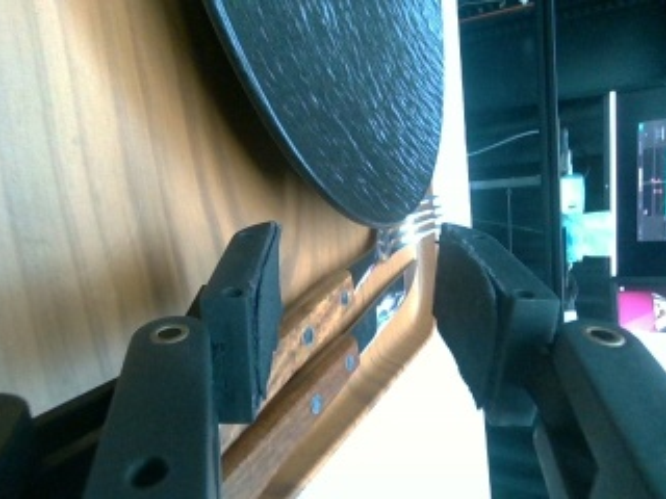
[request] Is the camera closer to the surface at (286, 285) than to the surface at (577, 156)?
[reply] Yes
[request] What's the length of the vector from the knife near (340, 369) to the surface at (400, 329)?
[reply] 0.084 m
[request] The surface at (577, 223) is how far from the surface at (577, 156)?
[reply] 0.531 m
